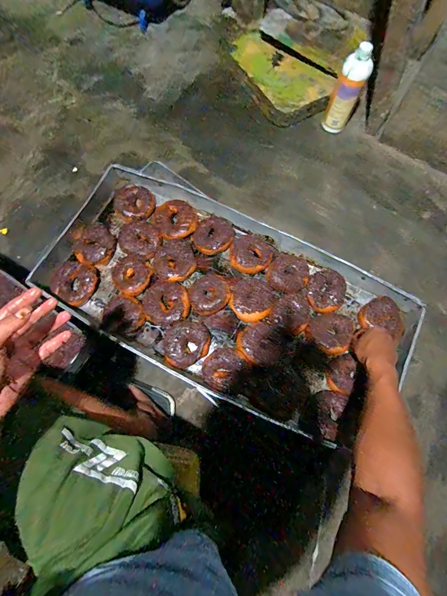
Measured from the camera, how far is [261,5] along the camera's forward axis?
3.474ft

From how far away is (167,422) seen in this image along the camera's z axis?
0.69 m

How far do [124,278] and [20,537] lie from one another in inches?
18.80

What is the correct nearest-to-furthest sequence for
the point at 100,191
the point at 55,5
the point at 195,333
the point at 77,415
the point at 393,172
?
1. the point at 77,415
2. the point at 195,333
3. the point at 100,191
4. the point at 393,172
5. the point at 55,5

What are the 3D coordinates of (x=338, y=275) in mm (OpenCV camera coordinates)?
(272, -52, 709)

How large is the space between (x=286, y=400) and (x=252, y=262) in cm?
31.9

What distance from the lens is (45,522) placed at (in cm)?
37.2

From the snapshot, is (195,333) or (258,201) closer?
(195,333)

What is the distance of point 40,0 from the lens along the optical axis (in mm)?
1192

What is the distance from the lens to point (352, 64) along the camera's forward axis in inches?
33.46

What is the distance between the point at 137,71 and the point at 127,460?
1.29 meters

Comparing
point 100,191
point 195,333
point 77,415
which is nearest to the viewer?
point 77,415

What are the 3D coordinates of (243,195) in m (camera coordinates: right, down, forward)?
(0.067, -0.339, 0.994)

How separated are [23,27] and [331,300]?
58.09 inches

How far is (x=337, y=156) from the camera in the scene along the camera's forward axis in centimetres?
102.3

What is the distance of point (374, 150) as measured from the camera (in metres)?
1.01

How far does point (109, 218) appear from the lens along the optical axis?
2.460 feet

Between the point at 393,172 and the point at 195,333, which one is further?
the point at 393,172

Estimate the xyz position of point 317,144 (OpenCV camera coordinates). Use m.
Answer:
(0.321, -0.524, 1.028)

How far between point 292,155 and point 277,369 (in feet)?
2.44

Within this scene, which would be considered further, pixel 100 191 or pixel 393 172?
pixel 393 172

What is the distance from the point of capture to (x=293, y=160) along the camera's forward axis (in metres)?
1.01

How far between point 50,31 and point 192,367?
1.38 meters
